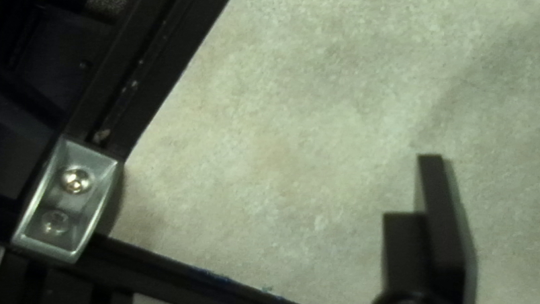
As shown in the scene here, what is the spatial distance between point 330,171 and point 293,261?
0.042 m

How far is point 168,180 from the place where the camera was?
232 millimetres

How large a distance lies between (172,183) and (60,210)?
0.034 meters

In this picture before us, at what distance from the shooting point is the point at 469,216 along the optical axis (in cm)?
25.0

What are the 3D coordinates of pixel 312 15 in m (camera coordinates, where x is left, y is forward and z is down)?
(-0.012, 0.201, -0.038)

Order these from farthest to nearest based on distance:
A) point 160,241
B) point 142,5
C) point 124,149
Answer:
point 160,241, point 124,149, point 142,5

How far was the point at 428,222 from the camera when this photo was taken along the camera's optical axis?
0.119 metres

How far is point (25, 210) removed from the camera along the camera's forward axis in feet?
0.713

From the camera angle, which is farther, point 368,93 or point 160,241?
point 160,241

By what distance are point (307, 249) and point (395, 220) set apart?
0.396ft

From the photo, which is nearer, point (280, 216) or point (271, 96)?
point (271, 96)

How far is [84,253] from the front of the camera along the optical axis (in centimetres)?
23.1

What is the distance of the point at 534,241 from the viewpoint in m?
0.260

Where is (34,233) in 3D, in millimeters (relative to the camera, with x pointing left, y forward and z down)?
(68, 219, 24)

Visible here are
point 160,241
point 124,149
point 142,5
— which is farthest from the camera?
point 160,241

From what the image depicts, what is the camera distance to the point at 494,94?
22.0cm

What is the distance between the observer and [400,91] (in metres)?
0.218

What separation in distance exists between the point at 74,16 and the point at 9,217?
3.009ft

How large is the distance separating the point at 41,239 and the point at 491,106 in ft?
0.470

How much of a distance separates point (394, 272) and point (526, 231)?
0.155 m

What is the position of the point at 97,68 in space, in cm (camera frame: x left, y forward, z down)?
(4.8, 21.1, -2.4)

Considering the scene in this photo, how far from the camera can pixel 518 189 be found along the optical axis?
244 millimetres

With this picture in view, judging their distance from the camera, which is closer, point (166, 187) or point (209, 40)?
point (209, 40)
